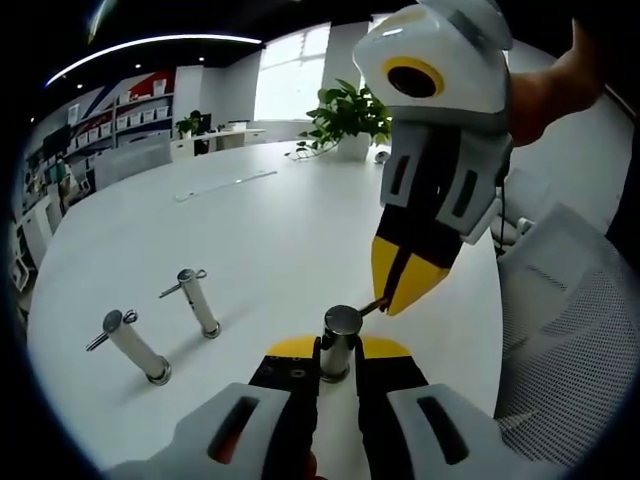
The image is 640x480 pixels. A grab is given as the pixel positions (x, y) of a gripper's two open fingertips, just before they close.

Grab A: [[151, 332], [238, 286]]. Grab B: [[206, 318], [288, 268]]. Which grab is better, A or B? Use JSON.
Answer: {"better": "A", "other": "finger_hits_object"}

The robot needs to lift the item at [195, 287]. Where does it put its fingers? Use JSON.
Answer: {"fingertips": [[167, 303], [225, 312]]}

